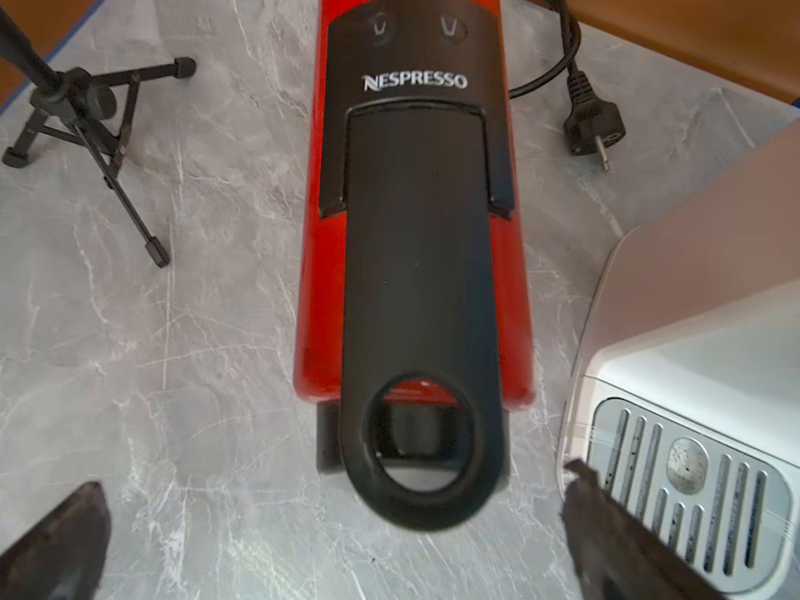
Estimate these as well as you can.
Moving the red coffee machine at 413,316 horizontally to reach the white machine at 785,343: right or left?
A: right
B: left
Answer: A: right
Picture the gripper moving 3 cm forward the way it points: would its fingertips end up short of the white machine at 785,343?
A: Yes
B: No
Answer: A: Yes
